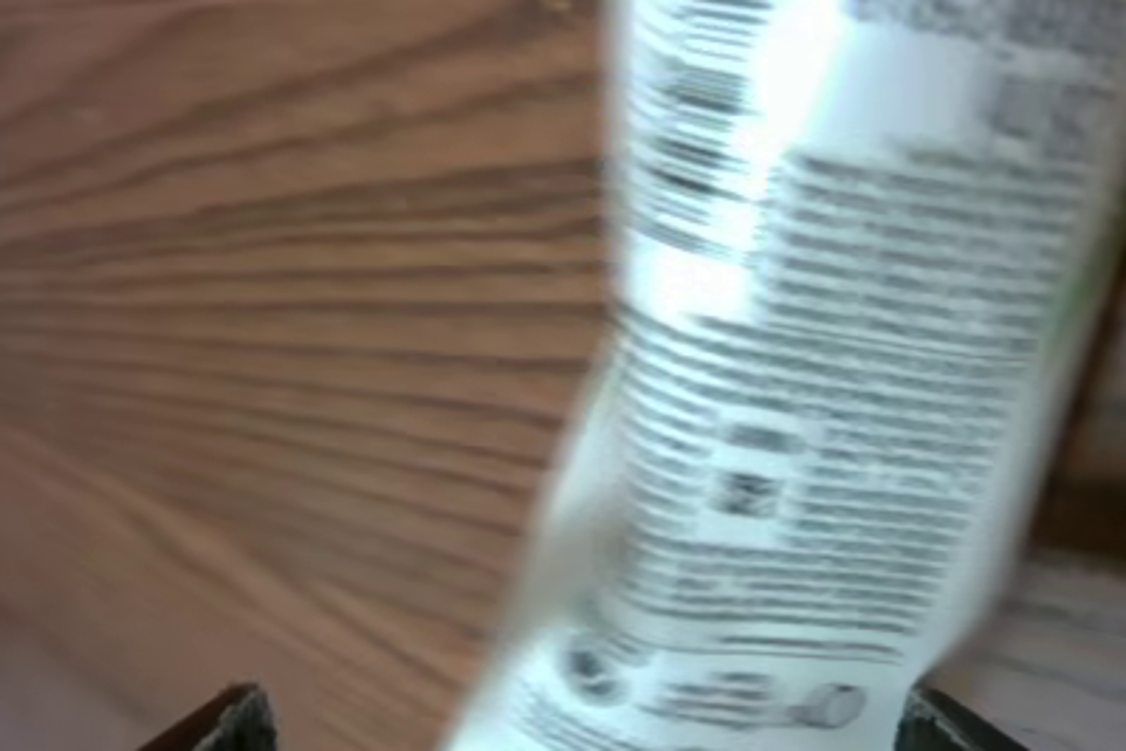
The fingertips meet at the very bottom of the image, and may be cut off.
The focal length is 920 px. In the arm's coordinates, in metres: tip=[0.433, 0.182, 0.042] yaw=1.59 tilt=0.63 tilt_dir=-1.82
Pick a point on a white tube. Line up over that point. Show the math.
White tube: at (898, 57)
Going straight down, the gripper lands at: (687, 649)
Error right in the image: about 0.019 m
Error up in the image: about 0.068 m
Image right, in the arm's axes = (cos(yaw), sin(yaw)) = (cos(1.59), sin(1.59)) = (-0.019, 1.000)
Image up, in the arm's axes = (-sin(yaw), cos(yaw)) = (-1.000, -0.019)
Move = error right * image right + error up * image up = 0.019 * (-0.019, 1.000) + 0.068 * (-1.000, -0.019) = (-0.068, 0.018) m
Target = tip + move = (0.433, 0.182) + (-0.068, 0.018) = (0.365, 0.200) m
Distance to move = sqrt((-0.068)^2 + 0.018^2) = 0.070 m
Lined up before the move (within 0.02 m)? 0.070 >= 0.02, so no
